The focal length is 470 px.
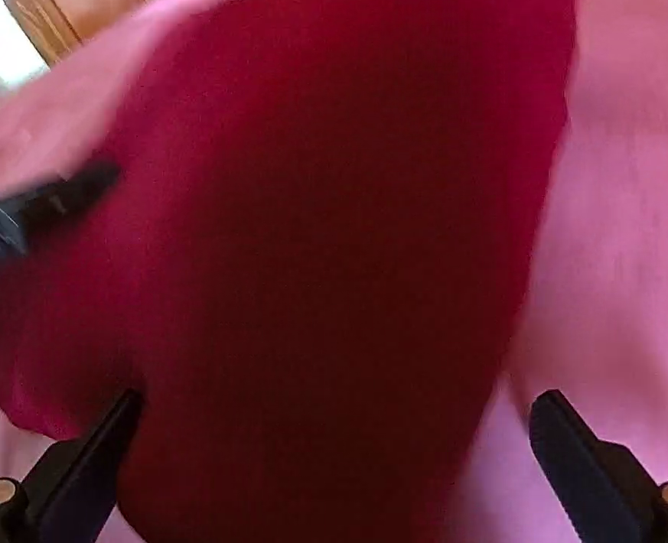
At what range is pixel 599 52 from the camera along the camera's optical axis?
22.1cm

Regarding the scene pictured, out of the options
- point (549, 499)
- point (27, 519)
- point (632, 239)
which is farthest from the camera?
point (632, 239)

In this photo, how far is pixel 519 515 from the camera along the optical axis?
111mm

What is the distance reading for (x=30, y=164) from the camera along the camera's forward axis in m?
0.402

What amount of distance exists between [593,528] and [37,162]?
497mm

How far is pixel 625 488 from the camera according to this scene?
67mm

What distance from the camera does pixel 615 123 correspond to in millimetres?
183

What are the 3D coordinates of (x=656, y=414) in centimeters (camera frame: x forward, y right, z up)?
(11.1, 9.5, -4.3)

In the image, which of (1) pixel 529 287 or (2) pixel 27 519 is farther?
(1) pixel 529 287

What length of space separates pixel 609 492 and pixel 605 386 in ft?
0.208

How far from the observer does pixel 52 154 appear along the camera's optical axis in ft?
1.278

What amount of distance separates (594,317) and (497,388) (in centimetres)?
4.0

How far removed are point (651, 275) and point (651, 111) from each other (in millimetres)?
100

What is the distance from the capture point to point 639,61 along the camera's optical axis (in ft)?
0.672

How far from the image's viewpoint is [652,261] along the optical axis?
0.456ft

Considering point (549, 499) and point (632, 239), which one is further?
point (632, 239)

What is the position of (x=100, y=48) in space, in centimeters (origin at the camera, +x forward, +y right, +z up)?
(59.8, -35.5, 33.7)

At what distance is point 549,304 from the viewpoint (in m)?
0.146

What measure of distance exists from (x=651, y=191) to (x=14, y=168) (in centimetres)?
54.1

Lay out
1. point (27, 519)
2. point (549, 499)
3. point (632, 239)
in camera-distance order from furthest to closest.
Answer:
point (632, 239), point (549, 499), point (27, 519)

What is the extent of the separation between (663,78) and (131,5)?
905 millimetres

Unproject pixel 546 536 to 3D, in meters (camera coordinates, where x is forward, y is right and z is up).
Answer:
(0.104, 0.058, -0.072)
